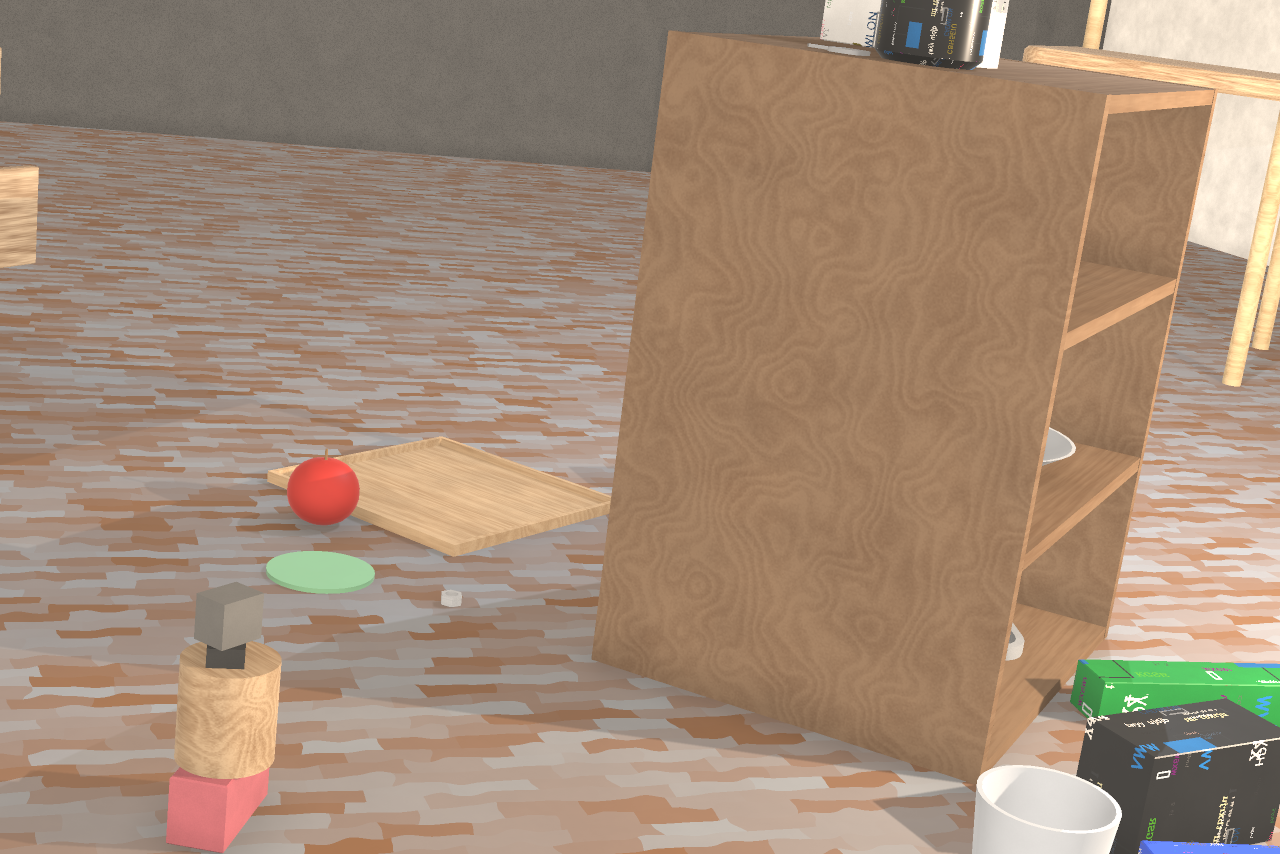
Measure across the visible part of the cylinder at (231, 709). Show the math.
Physical size ~ 5.7 cm
Edges: (177, 706), (277, 712)
Apparent size = sqrt((277 - 177)**2 + (712 - 706)**2) = 100 px
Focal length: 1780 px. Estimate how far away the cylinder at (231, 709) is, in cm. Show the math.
Distance from the camera = focal length * physical size / apparent size = 1780 * 5.7 / 100 = 101.5 cm
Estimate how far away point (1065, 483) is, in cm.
140.3
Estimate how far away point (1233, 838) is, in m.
1.191
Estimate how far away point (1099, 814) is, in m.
0.991
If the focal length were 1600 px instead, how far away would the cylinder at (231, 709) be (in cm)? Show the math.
Distance from the camera = focal length * physical size / apparent size = 1600 * 5.7 / 100 = 91.2 cm
